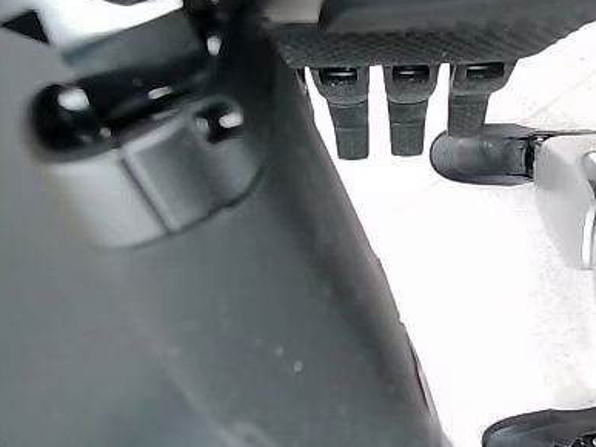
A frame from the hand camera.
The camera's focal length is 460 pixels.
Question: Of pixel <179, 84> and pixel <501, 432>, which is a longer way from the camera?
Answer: pixel <501, 432>

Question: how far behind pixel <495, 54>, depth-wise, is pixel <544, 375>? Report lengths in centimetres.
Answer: 44 centimetres

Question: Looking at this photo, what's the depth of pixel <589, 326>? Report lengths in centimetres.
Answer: 50 centimetres

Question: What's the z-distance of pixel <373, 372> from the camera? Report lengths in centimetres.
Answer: 9 centimetres

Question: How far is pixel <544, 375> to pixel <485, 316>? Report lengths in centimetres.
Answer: 10 centimetres

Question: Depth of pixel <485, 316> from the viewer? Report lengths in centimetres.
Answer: 54 centimetres

